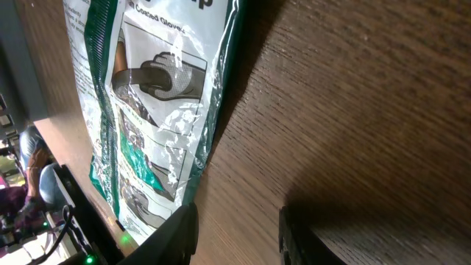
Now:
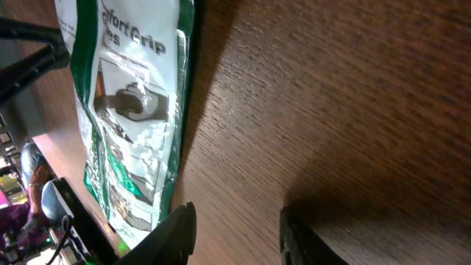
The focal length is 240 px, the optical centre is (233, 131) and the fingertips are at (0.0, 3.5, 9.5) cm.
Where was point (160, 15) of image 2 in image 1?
out of view
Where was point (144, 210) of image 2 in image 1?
[164, 207]
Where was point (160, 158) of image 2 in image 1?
[188, 146]
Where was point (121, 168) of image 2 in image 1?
[141, 158]
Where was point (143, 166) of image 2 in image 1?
[168, 155]
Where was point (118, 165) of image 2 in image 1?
[136, 154]
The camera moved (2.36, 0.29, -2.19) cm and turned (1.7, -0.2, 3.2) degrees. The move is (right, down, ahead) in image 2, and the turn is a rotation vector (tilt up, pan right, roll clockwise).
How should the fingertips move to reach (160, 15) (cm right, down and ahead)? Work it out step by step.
Same point in image 1: out of view, so can't triangulate
Depth by eye ≈ 8.8 cm
Right of the camera = (x - centre x) · depth / focal length = (160 - 233) · 8.8 / 240 = -2.7 cm
Down from the camera = (y - centre y) · depth / focal length = (15 - 131) · 8.8 / 240 = -4.3 cm
Offset = (right, down, depth) - fingertips = (-2.7, -4.3, 8.8) - (0.0, 3.5, 9.5) = (-2.7, -7.8, -0.7) cm
If I closed now, would that point be between the fingertips? no
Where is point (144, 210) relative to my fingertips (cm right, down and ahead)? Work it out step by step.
Same point in image 1: (164, 207)
Lens distortion: small
Without the rotation = (164, 207) rotated by (-1.7, 0.2, -3.2) degrees = (169, 219)
Parallax in x = 169 - 144 = 25 px
Pixels from centre = 169 - 233 = -64 px
Depth = (focal length · move right - pixels from centre · move ahead) / parallax = (240 · 2.36 - (-64) · (-2.19)) / 25 = (566.4 - 140.16) / 25 = 426.24 / 25 = 17.0 cm
Right of the camera = (x - centre x) · depth / focal length = (144 - 233) · 17.0 / 240 = -6.3 cm
Down from the camera = (y - centre y) · depth / focal length = (210 - 131) · 17.0 / 240 = 5.6 cm
Offset = (right, down, depth) - fingertips = (-6.3, 5.6, 17.0) - (0.0, 3.5, 9.5) = (-6.3, 2.1, 7.5) cm
If I closed now, would that point be between the fingertips? no
